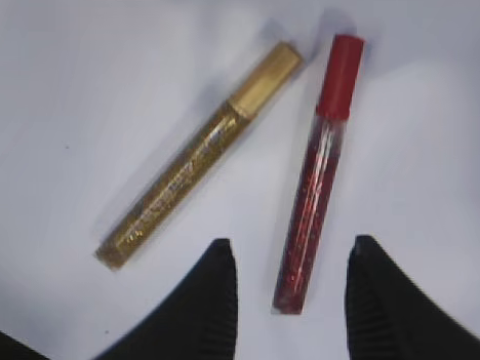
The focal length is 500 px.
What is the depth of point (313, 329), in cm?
24.2
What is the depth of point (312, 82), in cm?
20.3
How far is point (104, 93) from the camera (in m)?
0.211
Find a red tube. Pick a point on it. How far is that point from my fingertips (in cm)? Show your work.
Where the fingertips would meet: pixel (288, 251), depth ~ 12.1 cm
Red tube: pixel (317, 174), depth ~ 20.3 cm
Ahead = object depth - fingertip depth = 20.3 - 12.1 = 8.2 cm
Right of the fingertips ~ 1.1 cm
Down from the fingertips ~ -1.4 cm
Total distance = sqrt(ahead**2 + right**2 + down**2) = sqrt(8.2**2 + 1.1**2 + (-1.4)**2) = 8.4 cm
